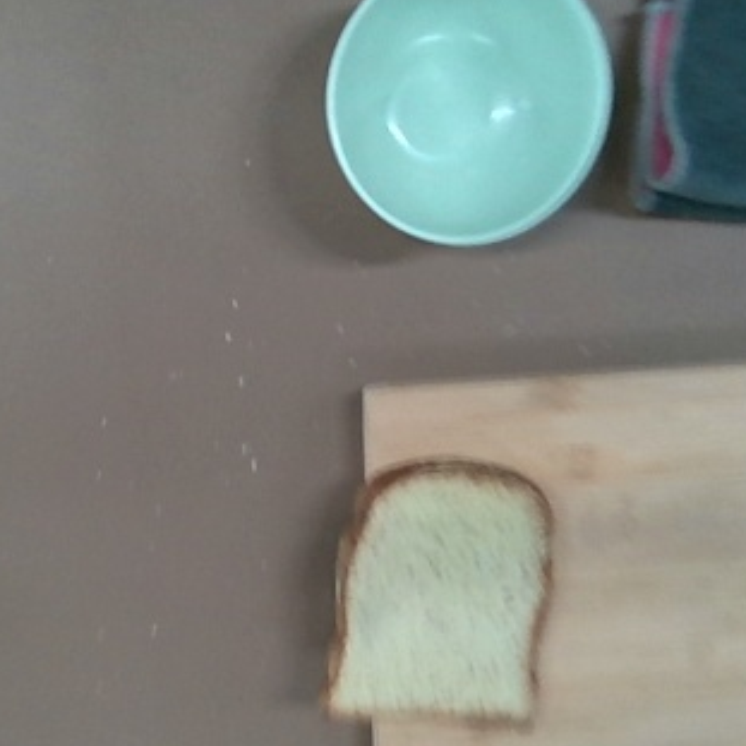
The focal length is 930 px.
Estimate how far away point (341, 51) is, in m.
0.394
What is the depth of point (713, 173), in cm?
41.3
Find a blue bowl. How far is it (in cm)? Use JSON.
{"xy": [468, 75], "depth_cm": 42.3}
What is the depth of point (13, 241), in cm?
45.9
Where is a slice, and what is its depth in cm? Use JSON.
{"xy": [447, 543], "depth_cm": 46.8}
